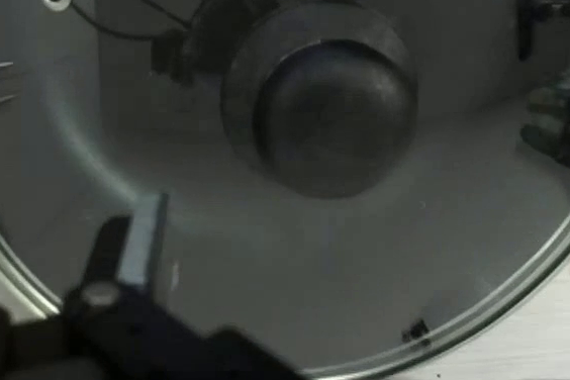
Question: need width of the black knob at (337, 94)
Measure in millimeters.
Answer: That'd be about 42 mm.

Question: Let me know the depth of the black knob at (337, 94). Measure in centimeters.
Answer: About 20.2 cm from the camera.

